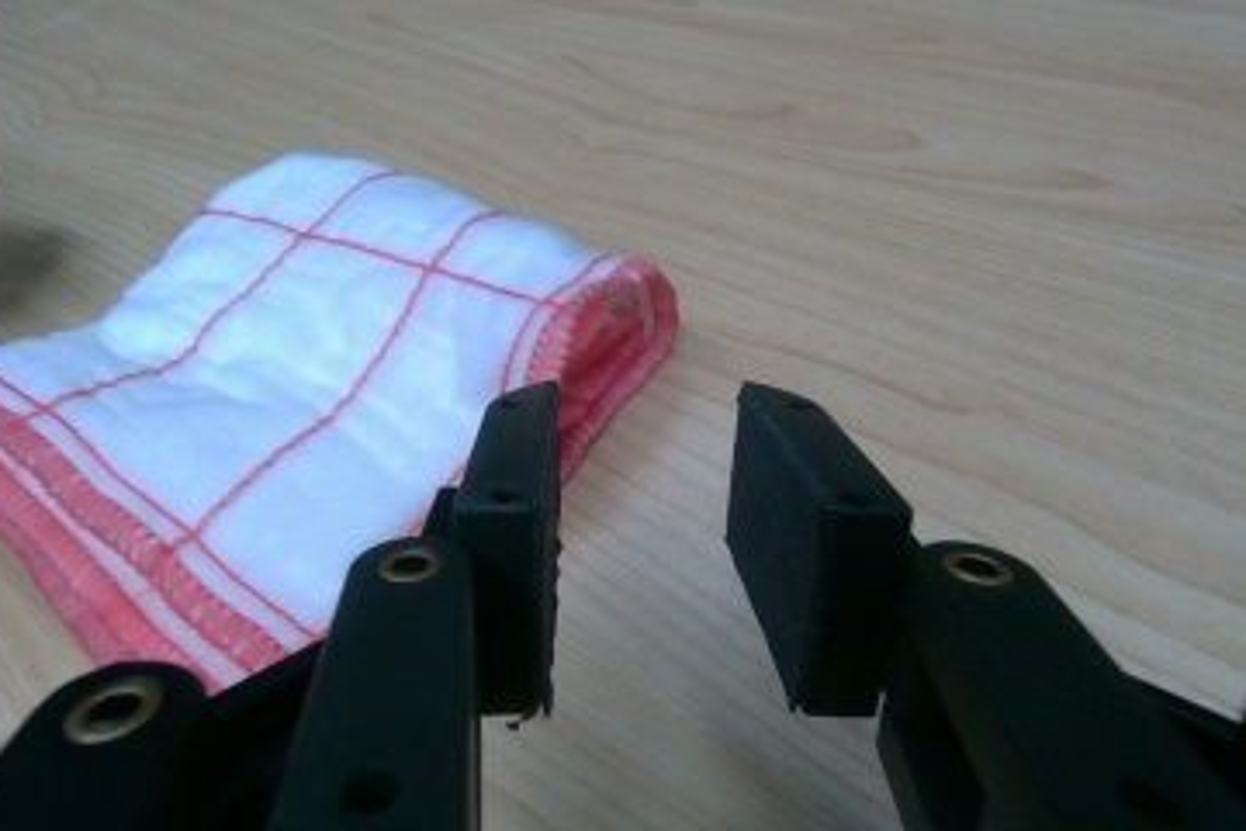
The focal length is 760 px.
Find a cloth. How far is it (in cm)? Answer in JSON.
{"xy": [195, 444], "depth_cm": 15.7}
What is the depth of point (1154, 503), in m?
0.143
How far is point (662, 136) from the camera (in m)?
0.249
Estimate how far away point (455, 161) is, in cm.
25.8
